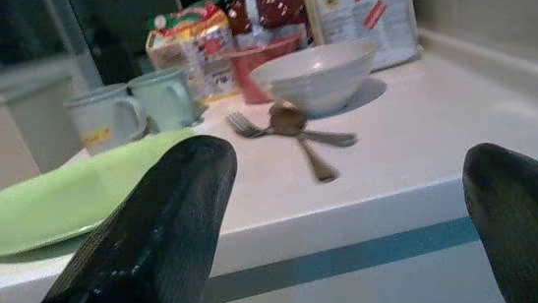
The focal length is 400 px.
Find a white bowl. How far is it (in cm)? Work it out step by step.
Pixel: (318, 79)
Opposite edges: (270, 93), (371, 68)
Apparent size = sqrt((371 - 270)^2 + (93 - 68)^2) = 104 px
Physical size ≈ 12.1 cm
Depth = focal length * physical size / apparent size = 400 * 12.1 / 104 = 46.5 cm
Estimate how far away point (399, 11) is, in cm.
59.1
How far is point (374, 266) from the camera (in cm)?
32.9
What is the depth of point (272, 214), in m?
0.306
